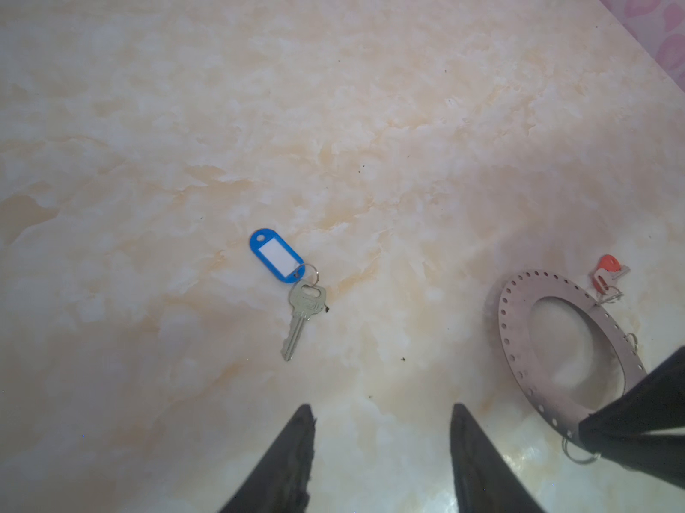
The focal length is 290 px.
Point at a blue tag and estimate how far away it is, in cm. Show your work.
Pixel: (281, 259)
Endpoints: (254, 232), (299, 278)
Span in the image = √((299 − 254)² + (278 − 232)²) = 64 px
Real span ≈ 4.9 cm
Depth = focal length × real span ÷ span in the image = 290 × 4.9 ÷ 64 = 22.2 cm
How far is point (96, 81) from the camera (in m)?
0.236
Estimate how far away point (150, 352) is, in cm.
17.8
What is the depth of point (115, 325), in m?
0.179
